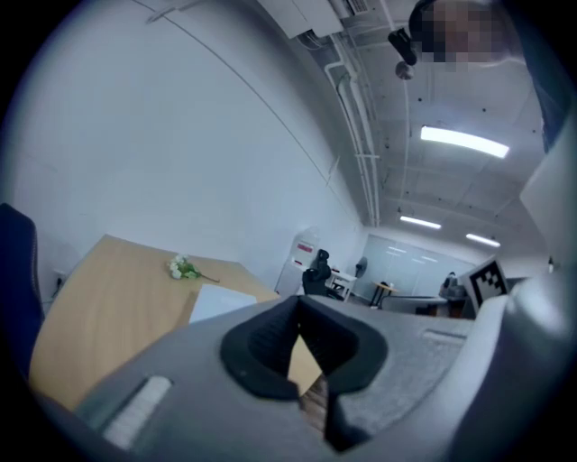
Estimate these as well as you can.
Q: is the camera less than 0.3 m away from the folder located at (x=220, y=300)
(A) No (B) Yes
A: (A) No
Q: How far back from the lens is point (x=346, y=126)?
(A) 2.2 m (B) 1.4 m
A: (A) 2.2 m
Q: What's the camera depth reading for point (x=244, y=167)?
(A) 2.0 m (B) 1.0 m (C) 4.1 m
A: (B) 1.0 m
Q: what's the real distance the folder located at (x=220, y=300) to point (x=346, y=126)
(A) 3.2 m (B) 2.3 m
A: (A) 3.2 m
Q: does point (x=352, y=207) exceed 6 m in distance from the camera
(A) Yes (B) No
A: (B) No
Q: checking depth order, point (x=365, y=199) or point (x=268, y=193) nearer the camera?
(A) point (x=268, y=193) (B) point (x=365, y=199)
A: (A) point (x=268, y=193)
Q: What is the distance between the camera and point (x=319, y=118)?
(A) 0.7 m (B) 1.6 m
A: (B) 1.6 m
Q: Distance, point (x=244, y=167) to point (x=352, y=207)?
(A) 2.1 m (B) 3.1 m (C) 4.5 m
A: (B) 3.1 m
